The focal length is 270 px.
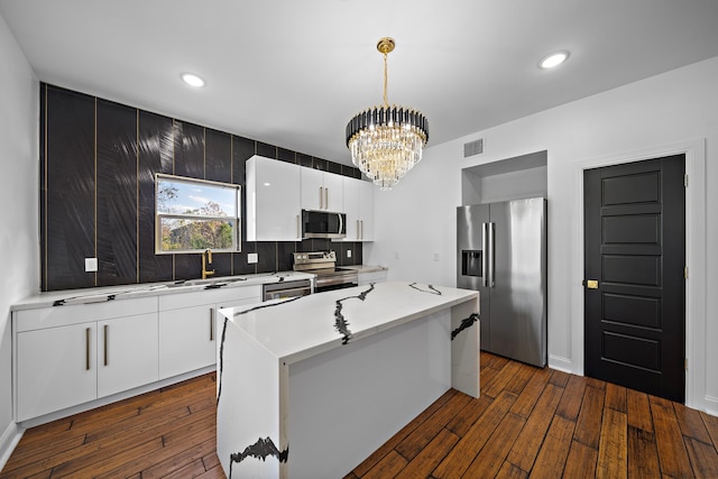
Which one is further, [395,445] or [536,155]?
[536,155]

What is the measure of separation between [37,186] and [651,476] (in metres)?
4.63

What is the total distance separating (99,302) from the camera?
213 cm

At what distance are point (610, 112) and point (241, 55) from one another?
319cm

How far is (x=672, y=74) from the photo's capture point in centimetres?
222

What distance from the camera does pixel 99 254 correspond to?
8.29 feet

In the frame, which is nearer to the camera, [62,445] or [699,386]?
[62,445]

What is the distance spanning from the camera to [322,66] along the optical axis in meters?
2.15

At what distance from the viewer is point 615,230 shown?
8.13 feet

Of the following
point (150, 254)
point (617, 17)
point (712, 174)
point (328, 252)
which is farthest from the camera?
point (328, 252)

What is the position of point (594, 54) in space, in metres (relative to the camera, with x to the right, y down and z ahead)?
(1.73, -1.36, 2.02)

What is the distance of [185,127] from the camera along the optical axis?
3.04 metres

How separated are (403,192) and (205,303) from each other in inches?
119

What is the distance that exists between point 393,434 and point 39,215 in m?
3.25

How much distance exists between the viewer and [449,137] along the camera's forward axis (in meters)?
3.57

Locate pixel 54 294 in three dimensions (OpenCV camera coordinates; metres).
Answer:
(-2.43, 0.44, 2.20)

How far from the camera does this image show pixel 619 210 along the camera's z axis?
245 centimetres

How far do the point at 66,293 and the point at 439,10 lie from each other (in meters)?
3.44

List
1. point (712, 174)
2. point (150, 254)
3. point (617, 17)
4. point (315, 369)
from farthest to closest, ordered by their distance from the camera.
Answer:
1. point (150, 254)
2. point (712, 174)
3. point (617, 17)
4. point (315, 369)

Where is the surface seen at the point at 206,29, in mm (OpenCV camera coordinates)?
(-980, -1353, 1772)

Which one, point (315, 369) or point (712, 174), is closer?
point (315, 369)

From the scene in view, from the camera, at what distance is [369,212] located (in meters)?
4.67

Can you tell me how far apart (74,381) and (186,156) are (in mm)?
2225
